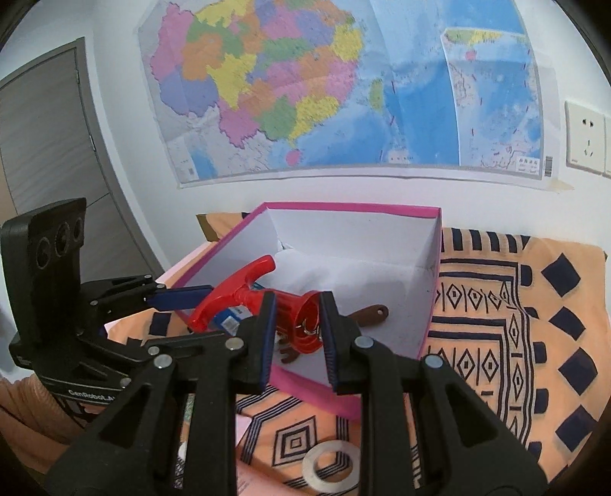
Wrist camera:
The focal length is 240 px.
Which is closest to the camera between the spot at (186, 161) and the spot at (443, 108)?
a: the spot at (186, 161) b: the spot at (443, 108)
b: the spot at (443, 108)

Which is closest to the camera between the spot at (297, 371) and the spot at (146, 91)?
a: the spot at (146, 91) b: the spot at (297, 371)
b: the spot at (297, 371)

Which is closest to the camera between the spot at (442, 252) and the spot at (314, 240)?
a: the spot at (442, 252) b: the spot at (314, 240)
a: the spot at (442, 252)

How much is the distance from the spot at (186, 161) to the spot at (254, 49)?
a: 402 mm b: 670 mm
a: 402 mm

Is distance camera to the spot at (254, 49) smaller than 510 mm?
a: No b: Yes
b: Yes

Based on this photo, what's the distance between the spot at (443, 108) and the spot at (314, 240)?
a: 288 mm b: 133 mm
a: 288 mm

